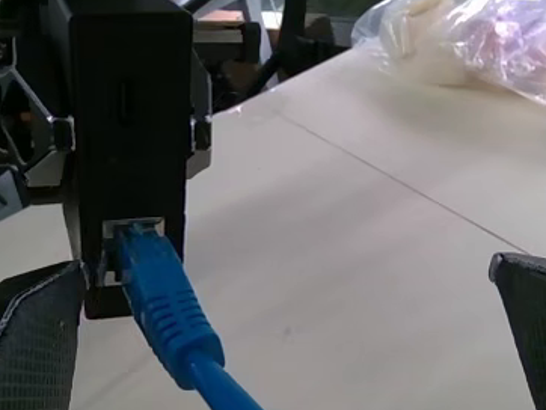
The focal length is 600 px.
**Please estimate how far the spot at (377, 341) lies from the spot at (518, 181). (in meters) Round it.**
0.15m.

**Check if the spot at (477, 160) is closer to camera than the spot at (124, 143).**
No.

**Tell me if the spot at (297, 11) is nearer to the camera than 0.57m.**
No.

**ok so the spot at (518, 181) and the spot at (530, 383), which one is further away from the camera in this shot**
The spot at (518, 181).

